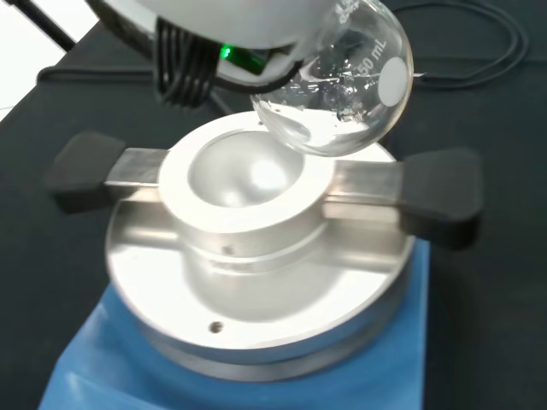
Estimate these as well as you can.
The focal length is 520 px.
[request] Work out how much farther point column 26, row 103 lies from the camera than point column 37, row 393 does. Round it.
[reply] 21 cm
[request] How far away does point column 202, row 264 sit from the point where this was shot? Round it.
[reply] 22 cm
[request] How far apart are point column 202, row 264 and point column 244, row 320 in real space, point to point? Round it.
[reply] 3 cm
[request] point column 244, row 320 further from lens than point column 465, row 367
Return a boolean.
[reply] False
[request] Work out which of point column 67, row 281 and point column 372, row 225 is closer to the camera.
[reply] Point column 372, row 225
